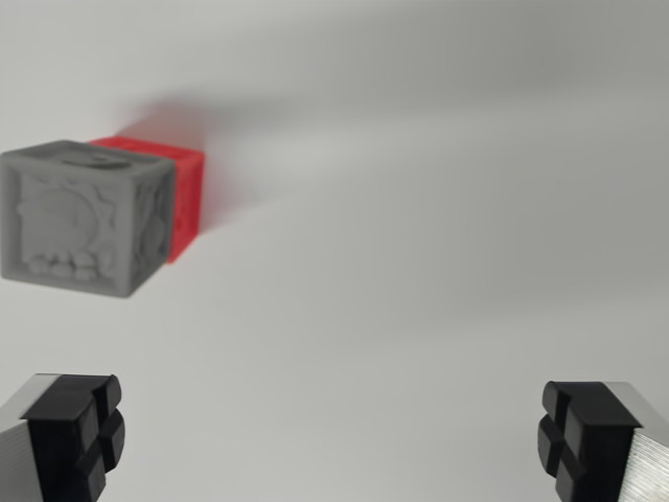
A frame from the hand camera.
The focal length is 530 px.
[request] Looking at this photo, is pixel [186, 28] or pixel [352, 368] farther from where the picture was taken? Reply in plain English.
[reply] Pixel [352, 368] sits farther back.
[request] Find the distance between pixel [213, 287] and the camera. Report lengths in millimetres. Roughly is fine. Reply in plain English.
[reply] Around 340 millimeters.
[request] distance from camera to pixel [549, 318]? Report lengths in millimetres. Roughly is fine. Reply in plain English.
[reply] Approximately 344 millimeters.
[request] Along the camera's viewing axis, how much farther is pixel [171, 90] than pixel [119, 232]? Report lengths in millimetres. Roughly is fine. Reply in plain English.
[reply] My estimate is 83 millimeters.
[request] What distance separates pixel [439, 256] from the camera? Report lengths in millimetres. Roughly is fine. Reply in plain English.
[reply] 332 millimeters, roughly.
[request] How far are pixel [213, 287] and pixel [549, 318] from each other? Report lengths in millimetres. Roughly is fine. Reply in plain English.
[reply] It's about 217 millimeters.
[request] If you measured straight from pixel [186, 28] to pixel [171, 90] with a ruler, what would you get? Report lengths in millimetres. Roughly is fine. Reply in plain English.
[reply] Best guess: 35 millimeters.
